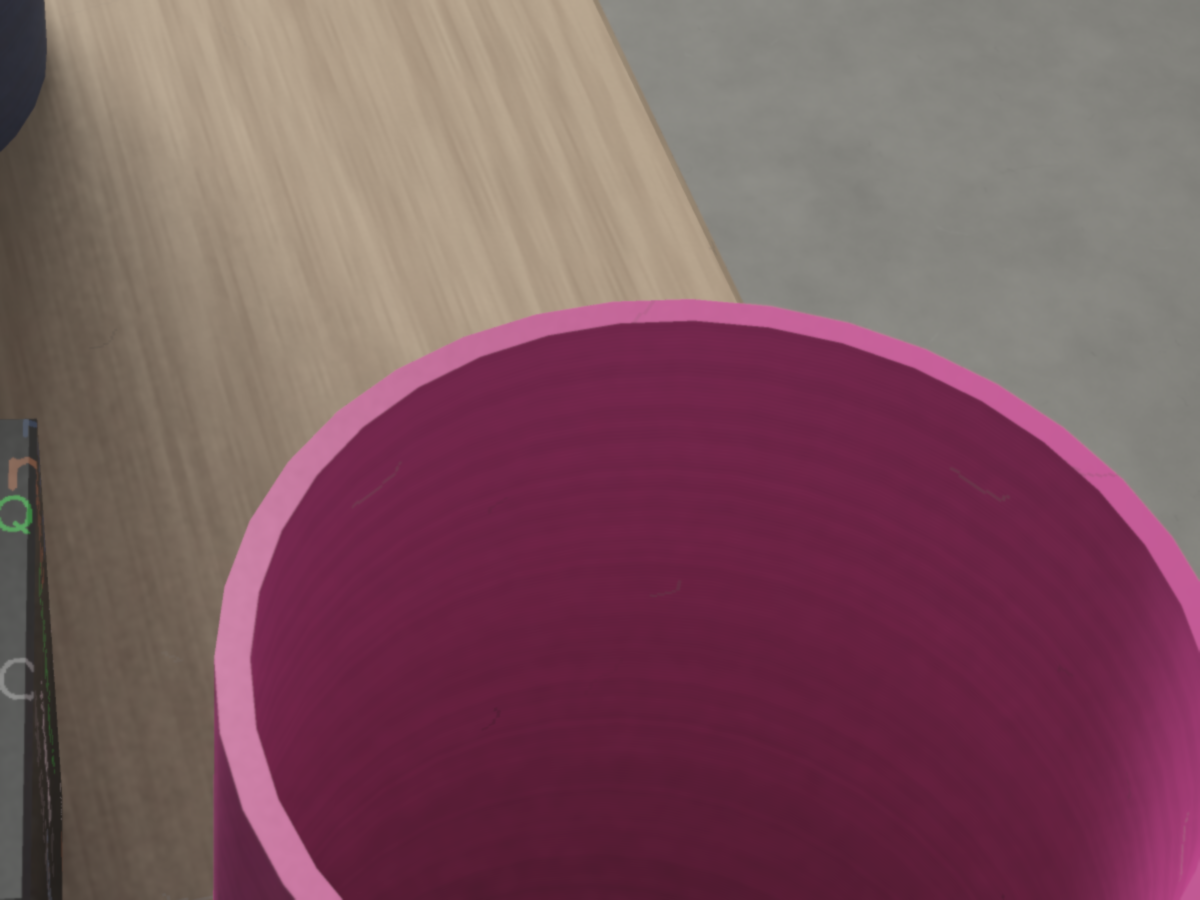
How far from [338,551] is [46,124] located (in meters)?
0.20

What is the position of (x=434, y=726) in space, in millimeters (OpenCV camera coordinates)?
(-18, 31, 299)

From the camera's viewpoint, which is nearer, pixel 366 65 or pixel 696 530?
pixel 696 530

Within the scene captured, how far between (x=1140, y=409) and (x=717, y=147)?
0.967 feet

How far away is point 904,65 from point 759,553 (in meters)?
1.40

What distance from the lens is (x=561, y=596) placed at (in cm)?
29.2

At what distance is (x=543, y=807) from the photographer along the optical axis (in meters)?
0.32

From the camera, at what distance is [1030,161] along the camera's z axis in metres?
1.60

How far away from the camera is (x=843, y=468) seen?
27.5 cm

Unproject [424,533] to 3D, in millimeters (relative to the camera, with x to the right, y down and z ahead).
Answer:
(-18, 8, 271)

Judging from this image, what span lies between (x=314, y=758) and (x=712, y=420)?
0.05m

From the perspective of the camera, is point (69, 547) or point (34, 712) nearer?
point (34, 712)

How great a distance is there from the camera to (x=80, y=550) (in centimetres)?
37.6

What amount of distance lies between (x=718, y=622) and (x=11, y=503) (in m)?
0.08

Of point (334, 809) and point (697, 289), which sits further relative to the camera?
point (697, 289)

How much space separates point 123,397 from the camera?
1.302 ft

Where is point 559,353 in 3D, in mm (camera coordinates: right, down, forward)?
(-4, -9, 263)

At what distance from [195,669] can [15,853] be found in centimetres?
10.9

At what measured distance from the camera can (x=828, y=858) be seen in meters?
0.32

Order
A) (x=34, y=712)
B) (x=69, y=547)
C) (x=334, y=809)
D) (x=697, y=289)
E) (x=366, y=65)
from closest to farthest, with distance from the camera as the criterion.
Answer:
1. (x=34, y=712)
2. (x=334, y=809)
3. (x=69, y=547)
4. (x=697, y=289)
5. (x=366, y=65)

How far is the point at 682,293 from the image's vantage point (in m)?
0.42

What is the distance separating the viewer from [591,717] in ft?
1.02

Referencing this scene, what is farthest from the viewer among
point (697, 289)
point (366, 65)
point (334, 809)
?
point (366, 65)
